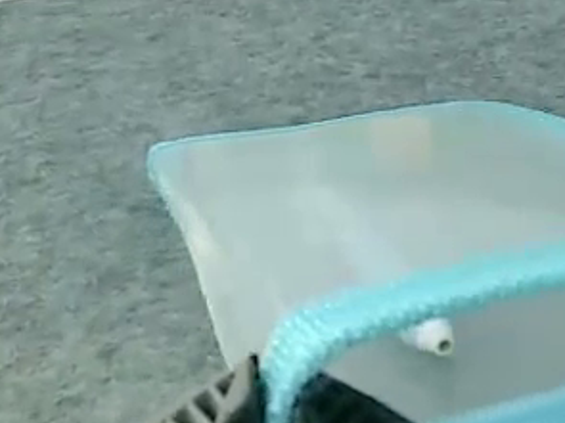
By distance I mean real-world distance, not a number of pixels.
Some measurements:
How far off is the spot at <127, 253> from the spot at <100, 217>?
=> They're about 1 inch apart.
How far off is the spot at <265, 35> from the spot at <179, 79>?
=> They're about 2 inches apart.
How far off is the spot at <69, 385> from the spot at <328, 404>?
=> They're about 7 inches apart.
